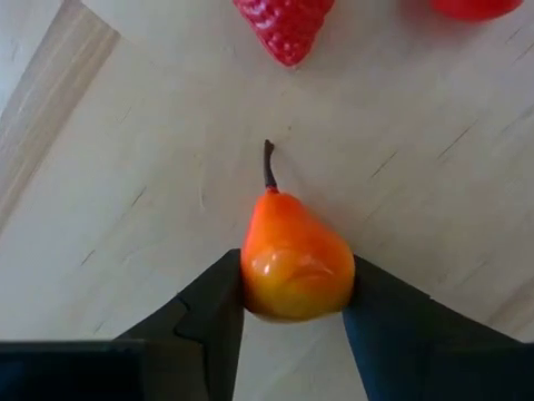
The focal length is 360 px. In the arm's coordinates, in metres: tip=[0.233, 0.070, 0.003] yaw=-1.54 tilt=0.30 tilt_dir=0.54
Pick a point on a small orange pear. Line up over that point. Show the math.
Small orange pear: pixel (292, 251)
Spot straight below the gripper: (292, 266)
Gap right in the image: about 0.001 m
Gap up in the image: about 0.010 m
Image right, in the arm's axes = (cos(yaw), sin(yaw)) = (cos(-1.54), sin(-1.54)) = (0.031, -1.000)
Image up, in the arm's axes = (-sin(yaw), cos(yaw)) = (1.000, 0.031)
Move = gap right * image right + gap up * image up = 0.001 * (0.031, -1.000) + 0.010 * (1.000, 0.031) = (0.010, -0.001) m
Goal = tip + move = (0.233, 0.070) + (0.010, -0.001) = (0.243, 0.069) m
Distance to move = sqrt(0.010^2 + (-0.001)^2) = 0.010 m
Lined up to begin with (within 0.02 m)? 0.010 < 0.02, so yes
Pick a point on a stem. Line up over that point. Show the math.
Stem: pixel (267, 166)
Spot straight below the gripper: (292, 266)
Gap right in the image: about -0.007 m
Gap up in the image: about 0.030 m
Image right, in the arm's axes = (cos(yaw), sin(yaw)) = (cos(-1.54), sin(-1.54)) = (0.031, -1.000)
Image up, in the arm's axes = (-sin(yaw), cos(yaw)) = (1.000, 0.031)
Move = gap right * image right + gap up * image up = -0.007 * (0.031, -1.000) + 0.030 * (1.000, 0.031) = (0.030, 0.008) m
Goal = tip + move = (0.233, 0.070) + (0.030, 0.008) = (0.263, 0.078) m
Distance to move = sqrt(0.030^2 + 0.008^2) = 0.031 m
Lined up to begin with (within 0.02 m)? 0.031 >= 0.02, so no
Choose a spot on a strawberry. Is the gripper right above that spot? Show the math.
Strawberry: pixel (284, 26)
Spot straight below the gripper: (292, 266)
Gap right in the image: about 0.000 m
Gap up in the image: about 0.064 m
Image right, in the arm's axes = (cos(yaw), sin(yaw)) = (cos(-1.54), sin(-1.54)) = (0.031, -1.000)
Image up, in the arm's axes = (-sin(yaw), cos(yaw)) = (1.000, 0.031)
Move = gap right * image right + gap up * image up = 0.000 * (0.031, -1.000) + 0.064 * (1.000, 0.031) = (0.064, 0.002) m
Goal = tip + move = (0.233, 0.070) + (0.064, 0.002) = (0.297, 0.072) m
Distance to move = sqrt(0.064^2 + 0.002^2) = 0.064 m
Lined up (within 0.02 m)? 0.064 >= 0.02, so no
